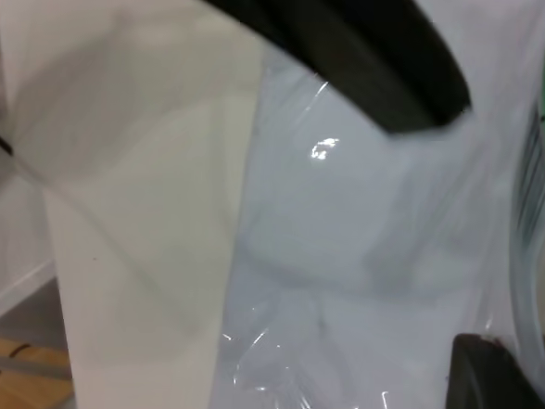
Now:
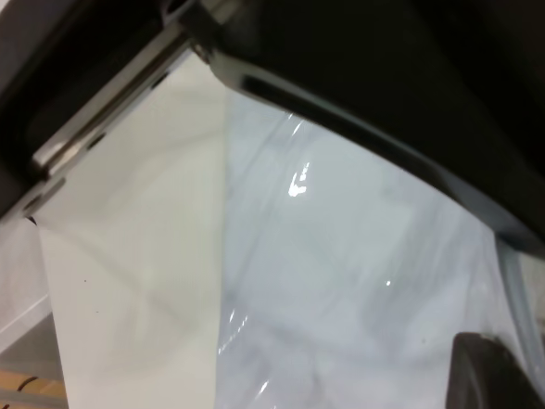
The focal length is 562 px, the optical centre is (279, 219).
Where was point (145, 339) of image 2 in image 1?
[157, 325]
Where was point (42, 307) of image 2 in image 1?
[39, 277]
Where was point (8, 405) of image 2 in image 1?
[0, 371]
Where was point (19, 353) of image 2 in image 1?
[13, 320]
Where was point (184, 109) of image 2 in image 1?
[208, 87]
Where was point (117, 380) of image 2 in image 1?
[125, 365]
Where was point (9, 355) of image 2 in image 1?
[3, 322]
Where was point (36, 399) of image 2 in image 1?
[28, 366]
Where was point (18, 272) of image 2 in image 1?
[15, 238]
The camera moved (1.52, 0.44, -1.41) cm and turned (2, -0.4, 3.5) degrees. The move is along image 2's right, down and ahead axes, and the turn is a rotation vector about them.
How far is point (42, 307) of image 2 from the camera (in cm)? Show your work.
In image 1: (39, 277)
Lens distortion: small
With the camera's turn undone = (39, 277) rotated by (-2, 0.4, -3.5) degrees = (47, 311)
Disparity in x = 47 - 42 = 5 px, too small to triangulate
Depth by eye ≈ 132.5 cm
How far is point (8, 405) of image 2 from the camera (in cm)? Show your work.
In image 1: (0, 371)
Lens distortion: small
With the camera's turn undone = (0, 371) rotated by (-2, 0.4, -3.5) degrees = (12, 409)
Disparity in x = 12 - 8 = 4 px, too small to triangulate
Depth by eye ≈ 150.5 cm
